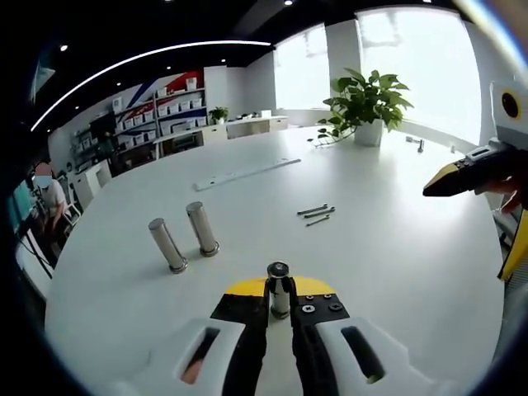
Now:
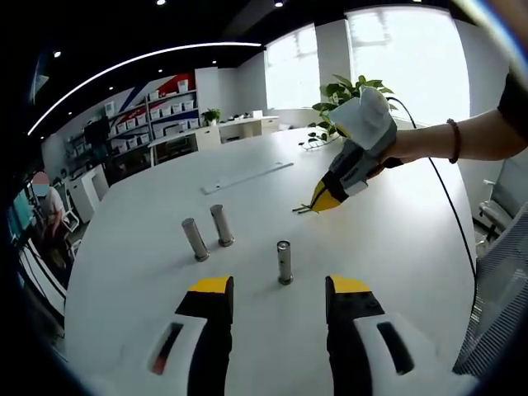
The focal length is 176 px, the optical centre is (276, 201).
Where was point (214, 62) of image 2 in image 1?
[223, 60]
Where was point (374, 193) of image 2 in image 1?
[394, 195]
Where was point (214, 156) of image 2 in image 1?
[216, 151]
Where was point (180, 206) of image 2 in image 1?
[168, 204]
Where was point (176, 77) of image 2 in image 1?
[185, 74]
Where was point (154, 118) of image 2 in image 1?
[162, 115]
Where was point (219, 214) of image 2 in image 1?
[197, 217]
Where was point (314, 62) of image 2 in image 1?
[324, 62]
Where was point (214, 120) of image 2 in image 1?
[222, 119]
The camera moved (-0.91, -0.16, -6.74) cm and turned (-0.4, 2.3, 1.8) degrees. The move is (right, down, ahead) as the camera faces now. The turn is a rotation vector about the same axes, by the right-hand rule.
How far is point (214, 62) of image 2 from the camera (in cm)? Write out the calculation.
Same point in image 1: (223, 60)
Lens distortion: too large to triangulate
Depth by eye ≈ 389.0 cm
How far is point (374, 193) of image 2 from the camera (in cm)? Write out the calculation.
Same point in image 1: (394, 195)
Lens distortion: too large to triangulate
Depth by eye ≈ 36.9 cm
